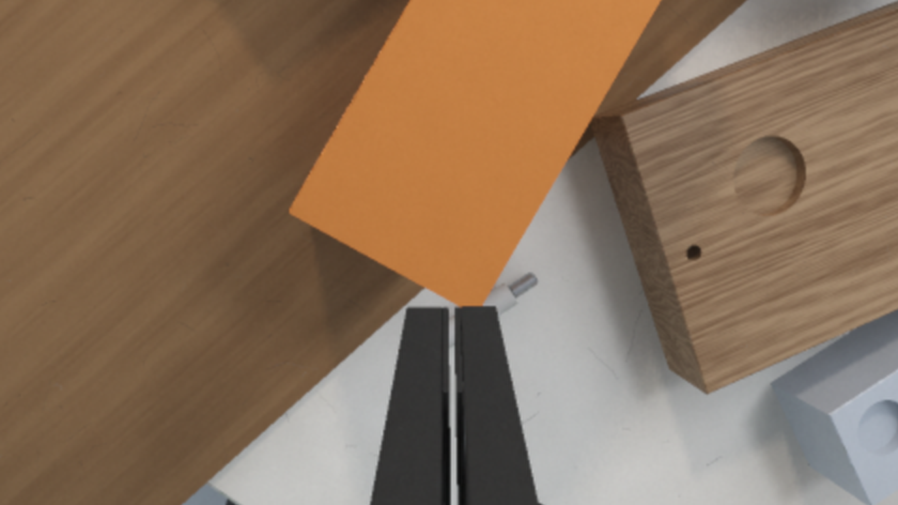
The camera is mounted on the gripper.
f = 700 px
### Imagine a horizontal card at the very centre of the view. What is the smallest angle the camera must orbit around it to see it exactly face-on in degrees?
13

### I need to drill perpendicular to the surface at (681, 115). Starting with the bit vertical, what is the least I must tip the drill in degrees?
0

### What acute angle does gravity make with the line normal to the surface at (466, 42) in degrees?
0

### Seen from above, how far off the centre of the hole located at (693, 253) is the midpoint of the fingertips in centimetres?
10.3

